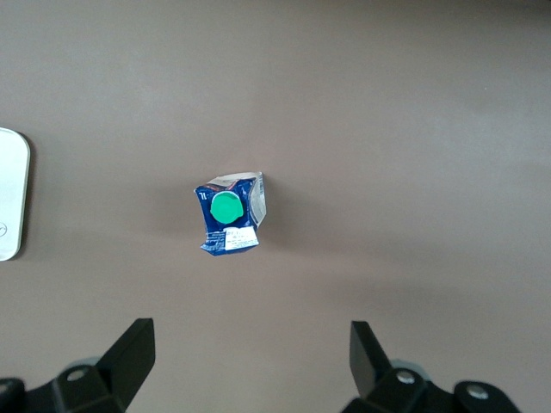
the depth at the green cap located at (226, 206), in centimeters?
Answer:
35.0
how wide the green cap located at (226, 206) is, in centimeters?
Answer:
3.3
